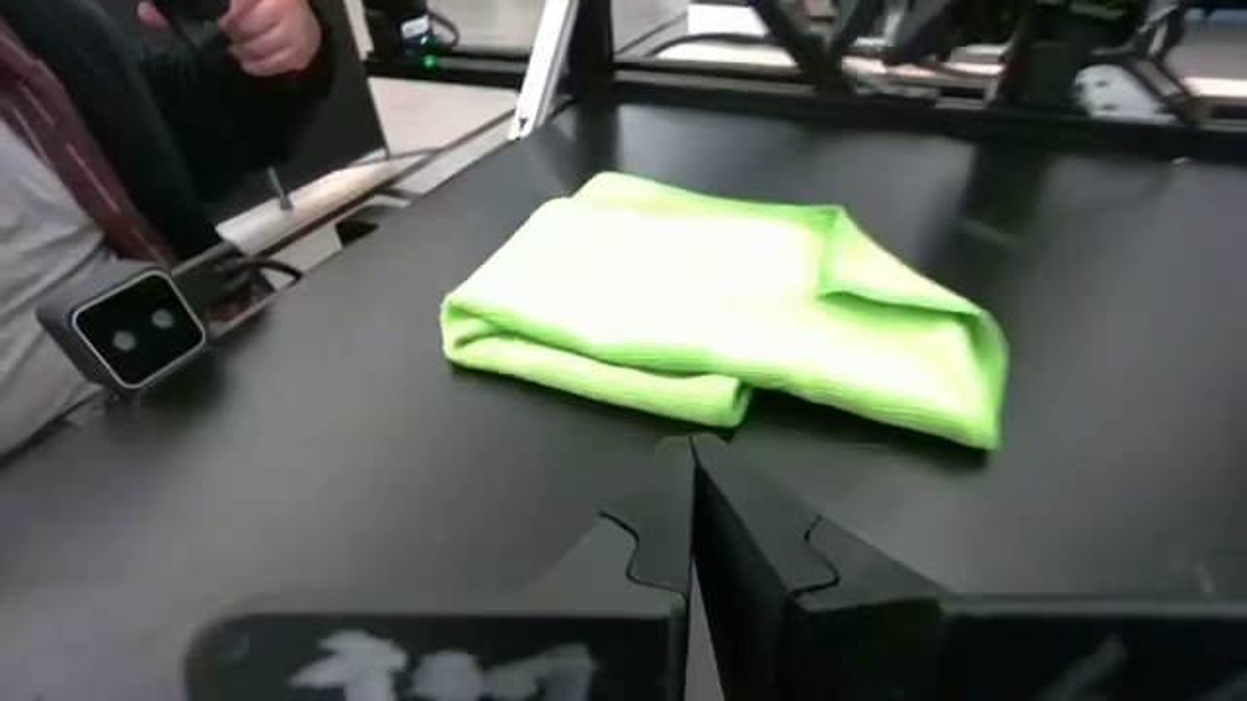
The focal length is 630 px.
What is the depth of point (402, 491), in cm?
23.7
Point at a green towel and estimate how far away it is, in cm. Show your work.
Pixel: (721, 310)
Edges: (479, 272), (1005, 351)
Size in pixels = sqrt((1005 - 479)^2 + (351 - 272)^2) = 532 px
True size ≈ 24.0 cm
Depth = focal length * true size / size in pixels = 630 * 24.0 / 532 = 28.4 cm
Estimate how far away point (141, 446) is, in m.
0.262
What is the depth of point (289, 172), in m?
2.464
